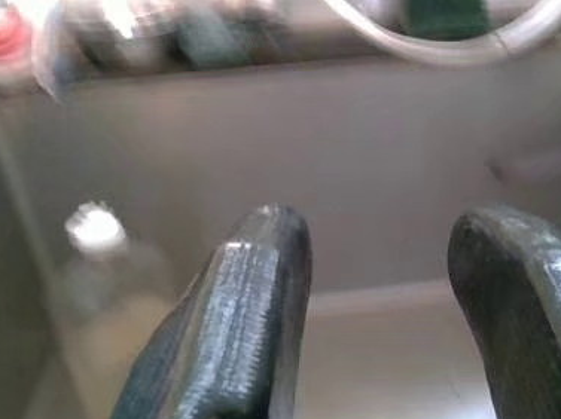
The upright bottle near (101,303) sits 39.4 cm from the camera.
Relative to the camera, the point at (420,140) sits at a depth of 45.2 cm.
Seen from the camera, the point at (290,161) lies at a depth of 45.9 cm.
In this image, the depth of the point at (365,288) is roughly 52.3 cm.
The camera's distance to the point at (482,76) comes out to 42.7 cm.
